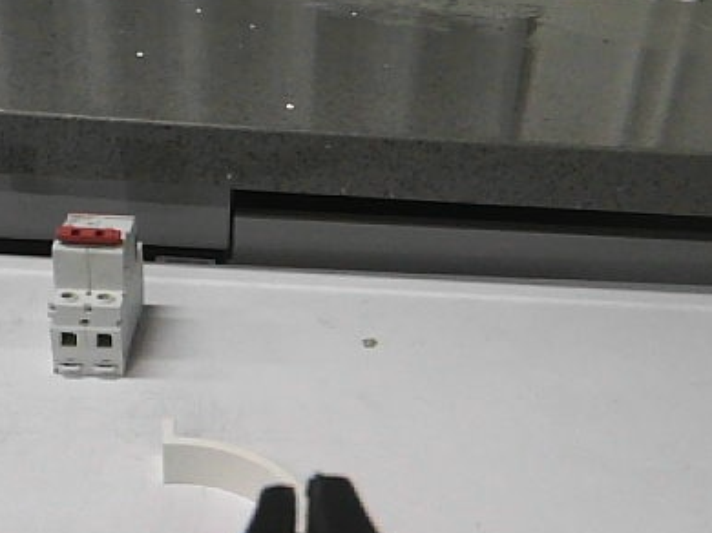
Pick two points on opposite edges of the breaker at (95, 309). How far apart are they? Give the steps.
Actual size ≈ 8.2 cm
Edges: (92, 374), (100, 215)
Apparent size = √((100 - 92)² + (374 - 215)²) = 159 px
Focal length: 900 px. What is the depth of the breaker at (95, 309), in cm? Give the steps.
Distance from the camera = focal length × actual size / apparent size = 900 × 8.2 / 159 = 46.4 cm
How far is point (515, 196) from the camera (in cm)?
56.2
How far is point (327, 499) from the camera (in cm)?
10.8
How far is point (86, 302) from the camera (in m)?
0.447
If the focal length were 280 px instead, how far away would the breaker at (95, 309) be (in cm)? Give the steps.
Distance from the camera = focal length × actual size / apparent size = 280 × 8.2 / 159 = 14.4 cm
